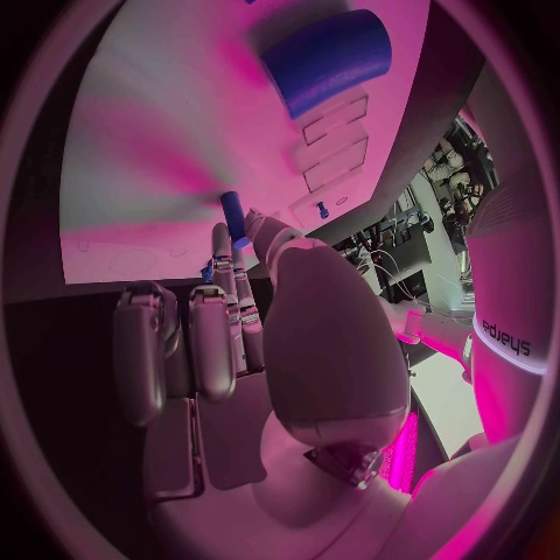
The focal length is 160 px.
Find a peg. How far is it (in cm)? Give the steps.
Pixel: (232, 216)
Endpoints: (228, 193), (242, 244)
Apparent size = sqrt((242 - 228)^2 + (244 - 193)^2) = 53 px
Actual size ≈ 4.3 cm
Distance from the camera = focal length * actual size / apparent size = 160 * 4.3 / 53 = 13.0 cm
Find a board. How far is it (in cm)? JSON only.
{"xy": [152, 153], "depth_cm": 6.8}
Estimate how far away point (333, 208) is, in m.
0.26
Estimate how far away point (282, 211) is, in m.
0.21
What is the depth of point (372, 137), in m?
0.13
